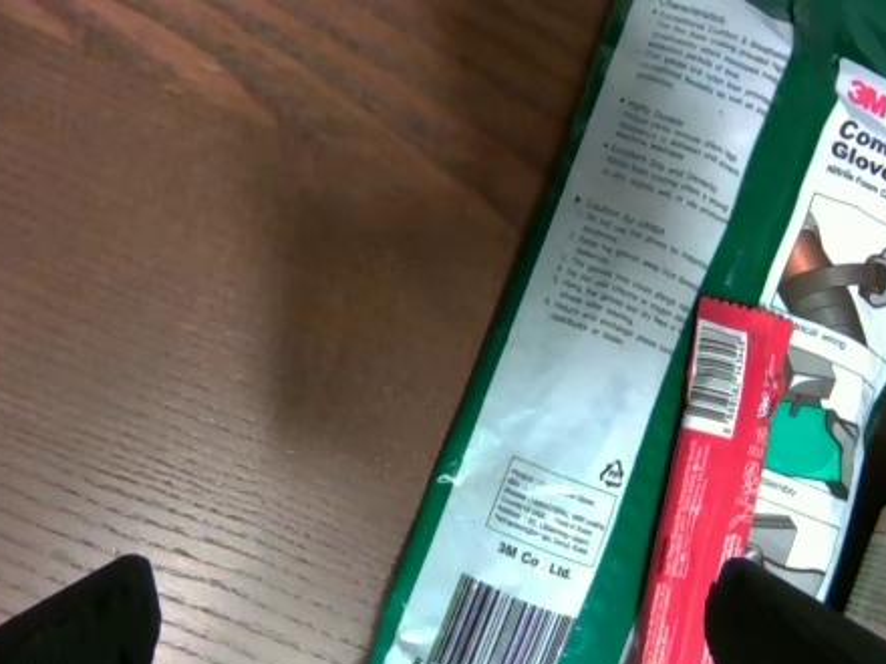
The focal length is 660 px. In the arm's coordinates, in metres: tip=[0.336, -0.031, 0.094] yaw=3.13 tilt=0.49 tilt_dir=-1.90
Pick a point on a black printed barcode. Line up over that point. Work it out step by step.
Black printed barcode: pixel (476, 646)
Spot straight below the gripper: (369, 475)
Gap right in the image: about 0.031 m
Gap up in the image: about -0.049 m
Image right, in the arm's axes = (cos(yaw), sin(yaw)) = (cos(3.13), sin(3.13)) = (-1.000, 0.012)
Image up, in the arm's axes = (-sin(yaw), cos(yaw)) = (-0.012, -1.000)
Move = gap right * image right + gap up * image up = 0.031 * (-1.000, 0.012) + (-0.049) * (-0.012, -1.000) = (-0.030, 0.049) m
New position = tip + move = (0.336, -0.031) + (-0.030, 0.049) = (0.306, 0.018) m
Length of the move = sqrt((-0.030)^2 + 0.049^2) = 0.057 m
Lined up to begin with (within 0.02 m)? 0.057 >= 0.02, so no
